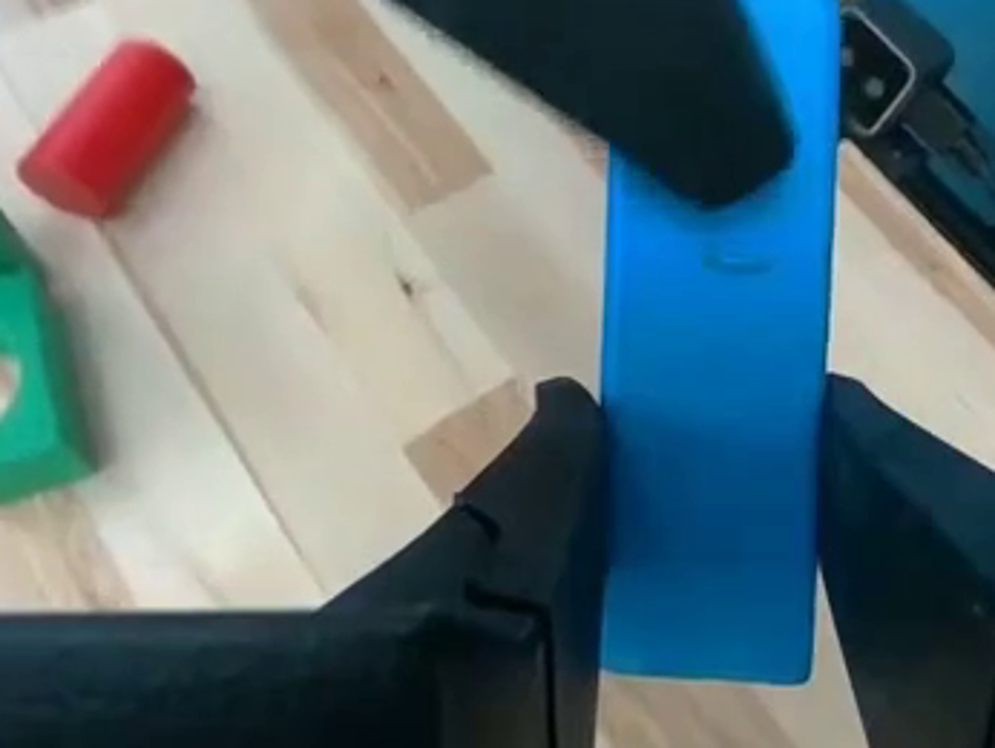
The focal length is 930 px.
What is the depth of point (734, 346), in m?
0.10
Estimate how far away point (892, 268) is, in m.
0.38
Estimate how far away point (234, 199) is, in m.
0.34
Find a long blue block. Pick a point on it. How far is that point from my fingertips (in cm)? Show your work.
Where the fingertips would meet: at (705, 434), depth ~ 11.0 cm
Long blue block: at (714, 274), depth ~ 9.9 cm
Forward = object depth - fingertip depth = 9.9 - 11.0 = -1.1 cm
Right of the fingertips ~ 0.0 cm
Down from the fingertips ~ -1.9 cm
Straight-line distance = sqrt(forward**2 + right**2 + down**2) = sqrt((-1.1)**2 + 0.0**2 + (-1.9)**2) = 2.2 cm
